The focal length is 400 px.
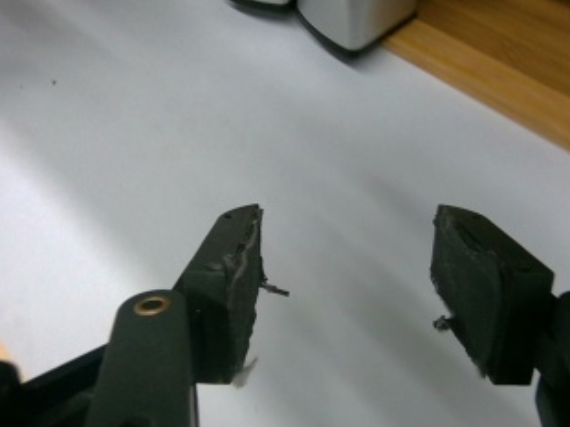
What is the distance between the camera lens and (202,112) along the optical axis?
0.733 feet

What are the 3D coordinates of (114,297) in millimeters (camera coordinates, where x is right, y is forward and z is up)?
(-79, 191, -39)

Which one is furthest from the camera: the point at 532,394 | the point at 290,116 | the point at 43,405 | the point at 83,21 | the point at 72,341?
the point at 83,21

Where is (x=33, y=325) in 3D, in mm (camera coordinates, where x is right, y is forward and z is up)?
(-116, 193, -52)

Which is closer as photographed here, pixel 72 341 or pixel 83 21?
pixel 72 341

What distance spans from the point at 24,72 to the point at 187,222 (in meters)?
0.156

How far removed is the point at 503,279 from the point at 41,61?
28.8 centimetres

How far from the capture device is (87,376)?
0.221ft

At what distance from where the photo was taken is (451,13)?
0.215 meters

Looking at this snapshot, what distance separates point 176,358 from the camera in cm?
5.8

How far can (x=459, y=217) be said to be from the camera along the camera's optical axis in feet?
0.291

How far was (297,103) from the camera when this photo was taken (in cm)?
21.6

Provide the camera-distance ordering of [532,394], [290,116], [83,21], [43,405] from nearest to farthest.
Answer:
1. [43,405]
2. [532,394]
3. [290,116]
4. [83,21]

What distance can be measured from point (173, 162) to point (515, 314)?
18.2 cm

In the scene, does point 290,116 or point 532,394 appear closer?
point 532,394

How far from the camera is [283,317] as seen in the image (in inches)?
6.91

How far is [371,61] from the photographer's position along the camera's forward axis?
219 millimetres

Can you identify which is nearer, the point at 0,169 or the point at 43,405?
the point at 43,405

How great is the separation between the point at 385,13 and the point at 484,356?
17.9 centimetres

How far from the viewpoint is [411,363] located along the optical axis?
160mm

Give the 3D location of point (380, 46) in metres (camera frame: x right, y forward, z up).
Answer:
(0.054, 0.221, 0.095)

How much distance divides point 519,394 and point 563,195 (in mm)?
92

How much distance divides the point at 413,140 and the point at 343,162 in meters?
0.037
